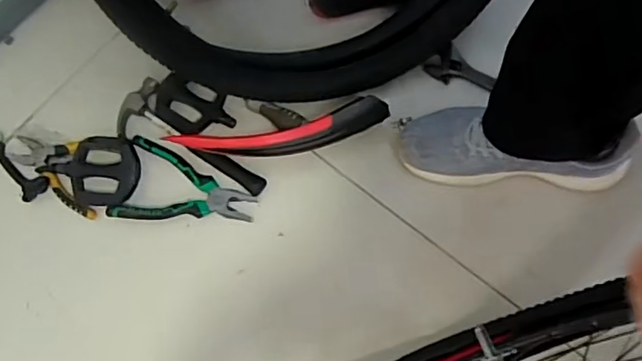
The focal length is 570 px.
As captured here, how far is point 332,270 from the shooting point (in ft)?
2.420

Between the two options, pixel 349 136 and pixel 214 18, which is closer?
pixel 349 136

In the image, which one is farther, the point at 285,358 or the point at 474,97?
the point at 474,97

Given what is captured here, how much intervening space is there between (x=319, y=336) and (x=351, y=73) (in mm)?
349

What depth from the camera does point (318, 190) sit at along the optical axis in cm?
74.9

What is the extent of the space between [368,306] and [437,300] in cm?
8.7

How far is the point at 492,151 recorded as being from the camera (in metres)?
0.684

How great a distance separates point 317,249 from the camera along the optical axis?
29.26 inches

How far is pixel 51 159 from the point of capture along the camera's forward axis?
2.513 feet

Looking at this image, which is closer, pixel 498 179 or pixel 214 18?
pixel 498 179

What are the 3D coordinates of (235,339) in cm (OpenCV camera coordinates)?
(-10.7, 19.8, 70.6)

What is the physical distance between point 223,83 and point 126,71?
0.555 feet

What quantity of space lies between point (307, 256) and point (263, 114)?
0.203m

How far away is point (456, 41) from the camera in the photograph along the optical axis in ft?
2.536

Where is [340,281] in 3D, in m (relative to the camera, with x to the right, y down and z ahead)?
(0.026, 0.130, 0.734)

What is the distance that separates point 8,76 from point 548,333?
78.0 cm

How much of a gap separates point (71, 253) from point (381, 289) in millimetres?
404

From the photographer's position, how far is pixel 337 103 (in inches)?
30.66

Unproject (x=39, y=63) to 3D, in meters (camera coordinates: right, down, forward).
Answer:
(-0.397, -0.165, 0.798)

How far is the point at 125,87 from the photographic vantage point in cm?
80.9

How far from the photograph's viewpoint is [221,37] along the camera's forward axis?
32.08 inches
